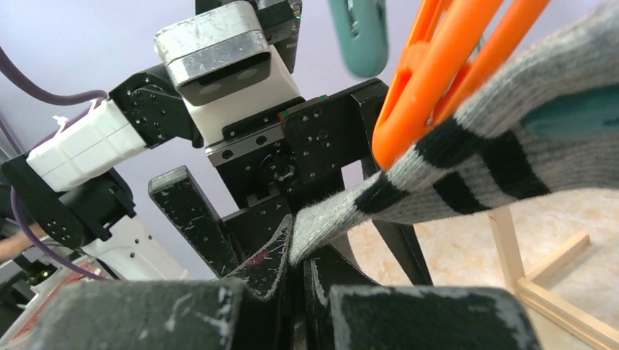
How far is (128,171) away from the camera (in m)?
0.694

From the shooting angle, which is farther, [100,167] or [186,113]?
[100,167]

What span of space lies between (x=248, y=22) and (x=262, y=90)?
47 millimetres

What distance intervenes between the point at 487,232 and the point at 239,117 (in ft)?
1.799

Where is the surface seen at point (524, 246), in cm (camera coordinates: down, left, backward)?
(11.3, -34.8, -50.6)

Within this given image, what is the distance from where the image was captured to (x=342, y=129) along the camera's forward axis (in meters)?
0.180

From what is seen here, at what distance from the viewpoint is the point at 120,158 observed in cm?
31.4

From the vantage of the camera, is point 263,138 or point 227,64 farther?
point 263,138

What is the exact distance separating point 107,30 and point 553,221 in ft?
2.882

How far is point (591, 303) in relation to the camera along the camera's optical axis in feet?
1.304

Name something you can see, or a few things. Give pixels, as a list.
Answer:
- teal clip (358, 36)
- orange clip (431, 87)

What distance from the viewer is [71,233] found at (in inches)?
14.89

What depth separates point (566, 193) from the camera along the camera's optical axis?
557 millimetres

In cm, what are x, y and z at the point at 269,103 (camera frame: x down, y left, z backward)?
(-4.1, 2.2, -17.3)

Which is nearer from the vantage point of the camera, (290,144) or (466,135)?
(466,135)

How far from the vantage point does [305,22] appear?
67.0 cm

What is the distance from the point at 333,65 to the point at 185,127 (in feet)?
1.721

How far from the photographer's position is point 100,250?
39.9 cm
